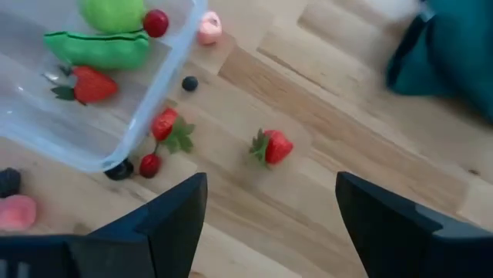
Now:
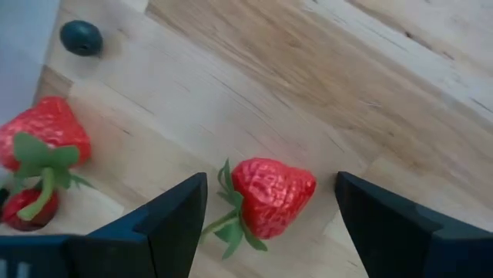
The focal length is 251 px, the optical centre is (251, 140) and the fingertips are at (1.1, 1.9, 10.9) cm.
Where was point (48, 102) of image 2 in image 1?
[169, 110]
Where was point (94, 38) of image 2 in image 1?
[195, 84]
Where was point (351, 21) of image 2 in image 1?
[303, 83]
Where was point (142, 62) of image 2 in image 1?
[215, 95]
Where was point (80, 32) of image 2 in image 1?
[191, 81]
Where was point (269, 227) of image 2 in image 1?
[279, 155]
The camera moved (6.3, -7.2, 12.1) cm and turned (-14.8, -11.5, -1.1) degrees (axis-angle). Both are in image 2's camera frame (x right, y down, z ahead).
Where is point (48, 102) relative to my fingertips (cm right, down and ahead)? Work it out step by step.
Same point in image 1: (169, 110)
Lens distortion: small
With the camera's turn undone = (169, 110) rotated by (14.8, 11.5, 1.1) degrees = (220, 42)
Disparity in x = 220 − 48 = 172 px
Pixels from centre = 220 − 251 = -31 px
Depth = (focal length × move right − pixels from centre × move ahead) ÷ disparity = (251 × 6.3 − (-31) × 12.1) ÷ 172 = (1581.3 − (-375.1)) ÷ 172 = 1956.4 ÷ 172 = 11.4 cm
Right of the camera ≈ -9.4 cm
Down from the camera ≈ -1.7 cm
Offset = (right, down, depth) − fingertips = (-9.4, -1.7, 11.4) − (1.1, 1.9, 10.9) = (-10.5, -3.6, 0.5) cm
Between the fingers? no
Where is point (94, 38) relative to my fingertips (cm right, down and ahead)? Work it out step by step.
Same point in image 1: (195, 84)
Lens distortion: small
With the camera's turn undone = (195, 84) rotated by (14.8, 11.5, 1.1) degrees = (245, 12)
Disparity in x = 245 − 94 = 151 px
Pixels from centre = 245 − 251 = -6 px
Depth = (focal length × move right − pixels from centre × move ahead) ÷ disparity = (251 × 6.3 − (-6) × 12.1) ÷ 151 = (1581.3 − (-72.6)) ÷ 151 = 1653.9 ÷ 151 = 11.0 cm
Right of the camera = (x − centre x) × depth ÷ focal length = (94 − 251) × 11.0 ÷ 251 = -6.9 cm
Down from the camera = (y − centre y) × depth ÷ focal length = (38 − 140) × 11.0 ÷ 251 = -4.5 cm
Offset = (right, down, depth) − fingertips = (-6.9, -4.5, 11.0) − (1.1, 1.9, 10.9) = (-8.0, -6.4, 0.1) cm
Between the fingers? no
